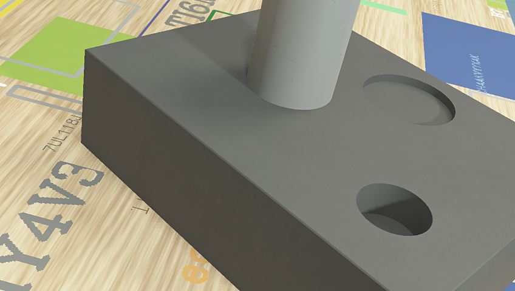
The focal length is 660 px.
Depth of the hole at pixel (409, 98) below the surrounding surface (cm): 0.4
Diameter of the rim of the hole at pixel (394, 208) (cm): 3.0
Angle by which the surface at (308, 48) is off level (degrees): 90
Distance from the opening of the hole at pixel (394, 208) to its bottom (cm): 1.6
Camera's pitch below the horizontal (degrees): 35
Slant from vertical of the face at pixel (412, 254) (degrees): 90
